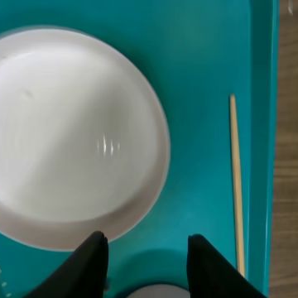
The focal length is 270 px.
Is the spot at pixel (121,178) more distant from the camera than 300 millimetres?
Nope.
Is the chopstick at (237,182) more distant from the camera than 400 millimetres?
Nope.
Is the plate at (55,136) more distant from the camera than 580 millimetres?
Nope.
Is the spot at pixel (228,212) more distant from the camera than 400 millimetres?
Nope.
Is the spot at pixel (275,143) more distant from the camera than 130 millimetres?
Yep.
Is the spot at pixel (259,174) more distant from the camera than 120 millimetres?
Yep.
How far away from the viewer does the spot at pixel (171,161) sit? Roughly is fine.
250 millimetres.
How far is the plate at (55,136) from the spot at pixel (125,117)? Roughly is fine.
65 millimetres.
